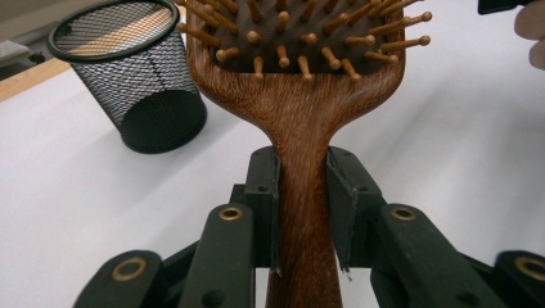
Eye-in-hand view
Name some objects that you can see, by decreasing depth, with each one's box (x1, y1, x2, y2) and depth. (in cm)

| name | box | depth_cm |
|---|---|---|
| black object | [28, 51, 45, 64] | 150.6 |
| black mesh pen holder | [48, 0, 207, 154] | 17.5 |
| black object | [75, 148, 545, 308] | 5.4 |

